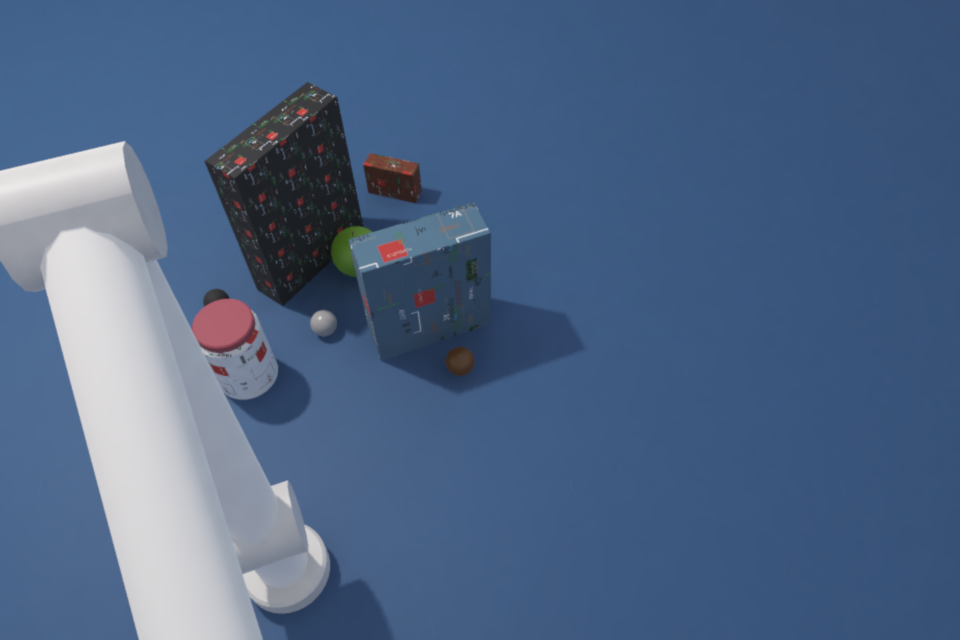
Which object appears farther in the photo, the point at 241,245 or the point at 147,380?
the point at 241,245

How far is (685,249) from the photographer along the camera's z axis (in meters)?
1.282

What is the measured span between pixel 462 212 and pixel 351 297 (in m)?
0.282

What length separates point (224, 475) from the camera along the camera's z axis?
726 mm

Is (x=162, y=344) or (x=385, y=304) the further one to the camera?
(x=385, y=304)

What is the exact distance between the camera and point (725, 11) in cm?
165.9

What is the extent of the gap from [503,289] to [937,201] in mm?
774

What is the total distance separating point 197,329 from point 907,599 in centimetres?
96.7

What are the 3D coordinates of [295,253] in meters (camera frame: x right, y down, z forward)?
(-0.282, -0.102, 1.183)

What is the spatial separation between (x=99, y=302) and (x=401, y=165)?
2.863 ft

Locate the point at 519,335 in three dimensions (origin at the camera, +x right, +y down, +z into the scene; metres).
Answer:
(0.061, 0.024, 1.188)

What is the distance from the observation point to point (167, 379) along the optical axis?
0.478m

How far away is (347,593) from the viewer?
97.0cm

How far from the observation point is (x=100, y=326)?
0.471 m

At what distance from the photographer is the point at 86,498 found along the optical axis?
1046 mm

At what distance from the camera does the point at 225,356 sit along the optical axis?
103.0 centimetres

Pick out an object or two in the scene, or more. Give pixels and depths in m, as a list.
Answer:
- box [288,190]: 1.096 m

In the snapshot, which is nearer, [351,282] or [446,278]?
[446,278]
